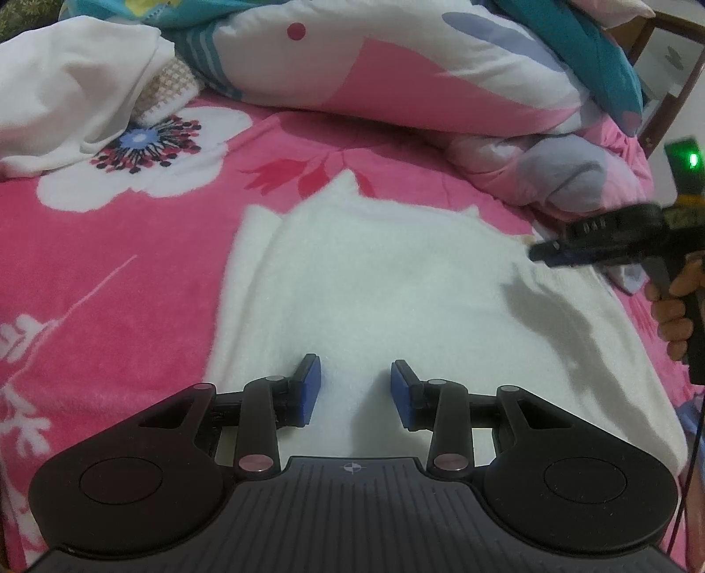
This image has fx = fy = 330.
can see the pink flowered bed cover: 1
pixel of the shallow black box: shallow black box not found
the surface at (481,291) camera distance (m): 0.249
